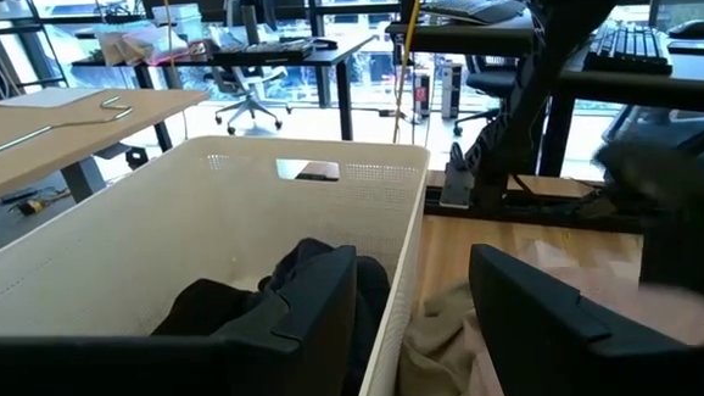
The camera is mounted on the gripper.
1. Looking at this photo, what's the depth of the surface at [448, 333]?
Approx. 49.3 cm
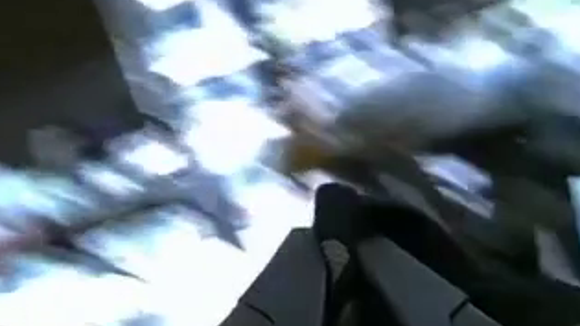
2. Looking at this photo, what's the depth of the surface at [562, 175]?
Approx. 91.2 cm
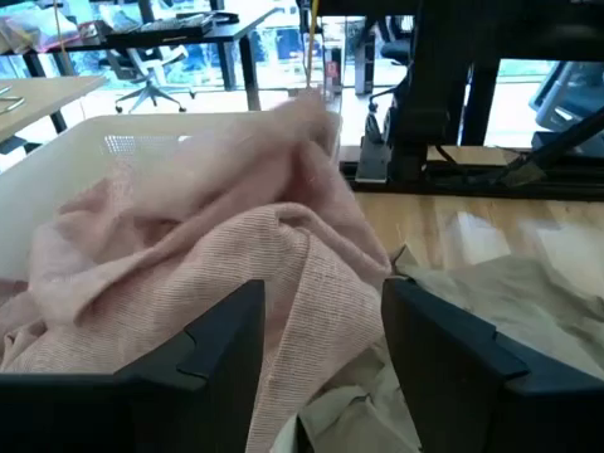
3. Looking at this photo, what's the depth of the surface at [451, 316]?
Approx. 8.1 cm
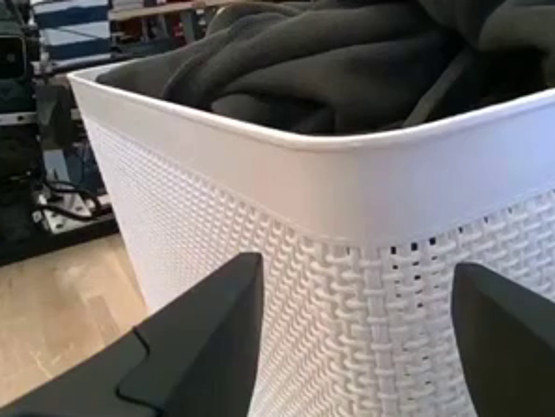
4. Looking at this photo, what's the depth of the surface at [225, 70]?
Approx. 27.9 cm
